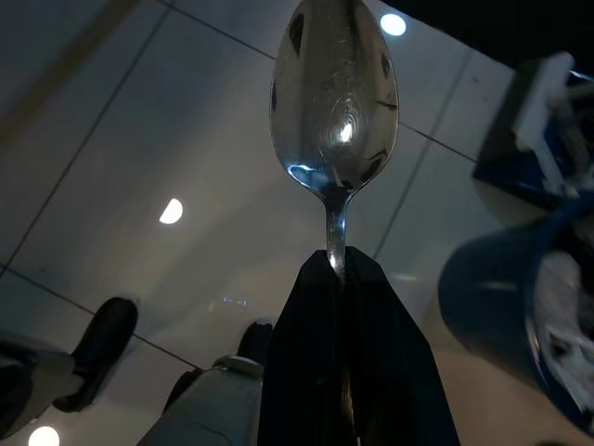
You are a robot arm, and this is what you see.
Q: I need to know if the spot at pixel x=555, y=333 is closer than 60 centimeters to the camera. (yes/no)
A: Yes.
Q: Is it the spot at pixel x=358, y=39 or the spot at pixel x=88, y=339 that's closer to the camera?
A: The spot at pixel x=358, y=39.
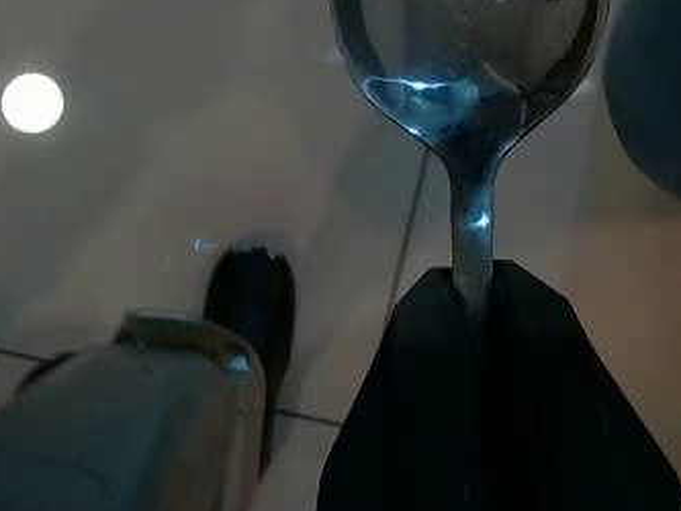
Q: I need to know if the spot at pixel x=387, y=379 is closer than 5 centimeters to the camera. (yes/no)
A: No.
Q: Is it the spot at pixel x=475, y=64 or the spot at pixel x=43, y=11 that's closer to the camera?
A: The spot at pixel x=475, y=64.
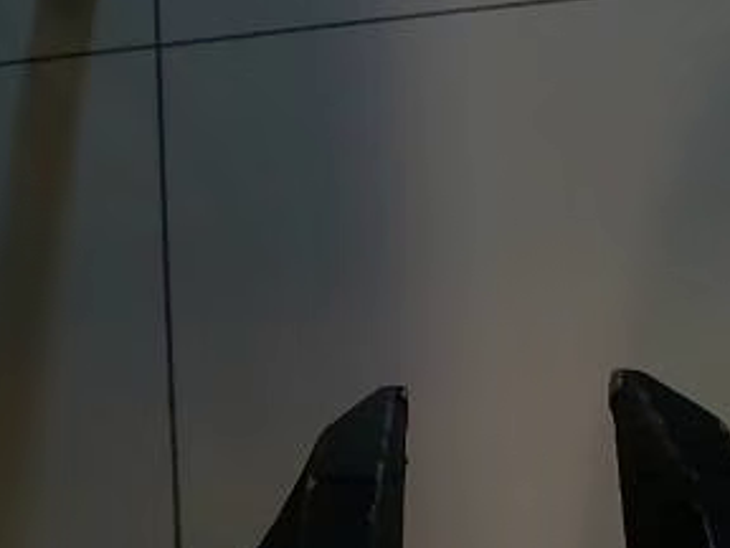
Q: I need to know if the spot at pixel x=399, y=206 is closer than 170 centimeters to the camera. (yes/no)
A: Yes.
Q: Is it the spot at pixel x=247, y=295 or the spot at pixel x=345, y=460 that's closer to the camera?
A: The spot at pixel x=345, y=460.
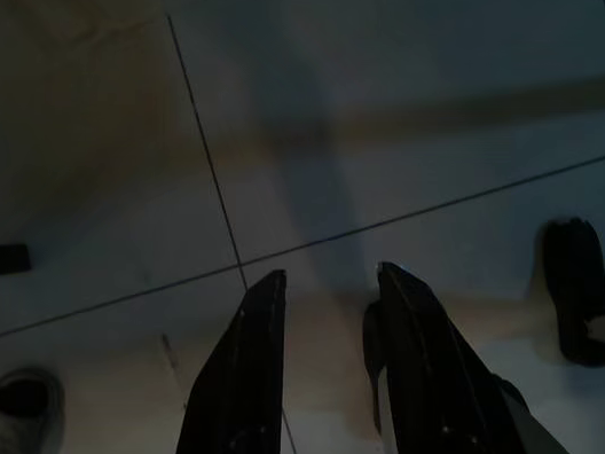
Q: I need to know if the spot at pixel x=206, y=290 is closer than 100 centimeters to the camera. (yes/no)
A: Yes.
